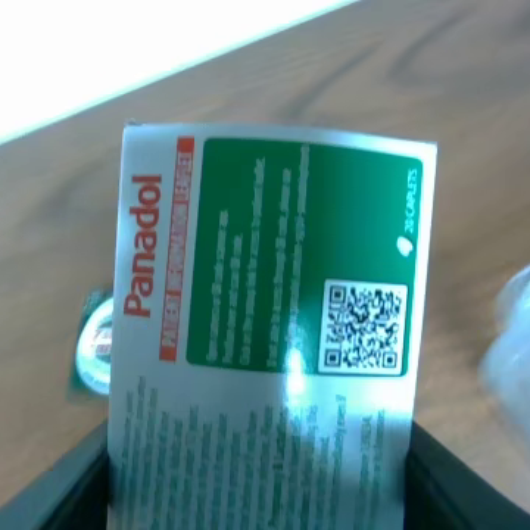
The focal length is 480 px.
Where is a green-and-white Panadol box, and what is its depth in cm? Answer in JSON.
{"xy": [276, 214], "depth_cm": 7.0}
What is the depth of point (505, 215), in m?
0.304
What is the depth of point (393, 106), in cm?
35.9
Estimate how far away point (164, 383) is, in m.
0.073
